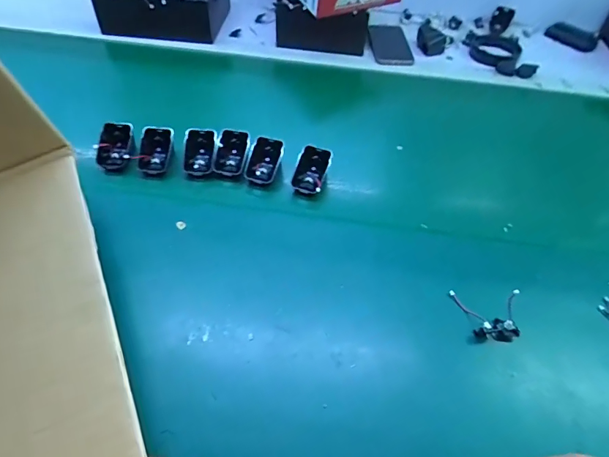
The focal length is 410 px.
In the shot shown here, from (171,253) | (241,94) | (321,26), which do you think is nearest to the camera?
(171,253)

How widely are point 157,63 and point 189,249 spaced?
0.51m

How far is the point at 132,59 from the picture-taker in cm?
88.6

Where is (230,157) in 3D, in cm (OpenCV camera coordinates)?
(-10.8, -10.4, 60.4)

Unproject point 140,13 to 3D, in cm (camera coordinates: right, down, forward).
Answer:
(-32.6, -42.6, 81.5)

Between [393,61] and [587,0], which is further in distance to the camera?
[587,0]

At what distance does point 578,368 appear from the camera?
44.4cm

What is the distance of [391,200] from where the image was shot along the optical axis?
116.3 cm

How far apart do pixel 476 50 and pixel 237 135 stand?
57.7 cm

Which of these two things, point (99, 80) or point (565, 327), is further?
point (99, 80)

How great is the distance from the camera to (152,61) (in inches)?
35.49

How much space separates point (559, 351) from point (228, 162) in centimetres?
48.0

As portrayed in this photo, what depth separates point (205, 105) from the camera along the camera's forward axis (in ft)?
3.26

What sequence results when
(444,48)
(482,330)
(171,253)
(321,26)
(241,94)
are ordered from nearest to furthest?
(482,330), (171,253), (321,26), (444,48), (241,94)

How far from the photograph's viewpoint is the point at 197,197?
0.61 meters

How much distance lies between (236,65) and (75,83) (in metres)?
0.34

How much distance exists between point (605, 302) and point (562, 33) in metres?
0.82

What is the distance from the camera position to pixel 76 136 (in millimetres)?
921

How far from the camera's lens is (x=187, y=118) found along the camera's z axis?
1.00 meters

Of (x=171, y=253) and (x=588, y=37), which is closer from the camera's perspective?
(x=171, y=253)

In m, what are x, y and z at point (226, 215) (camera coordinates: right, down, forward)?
(-0.117, -0.019, 0.616)

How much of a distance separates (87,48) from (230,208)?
20.86 inches

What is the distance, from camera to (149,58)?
89.6cm
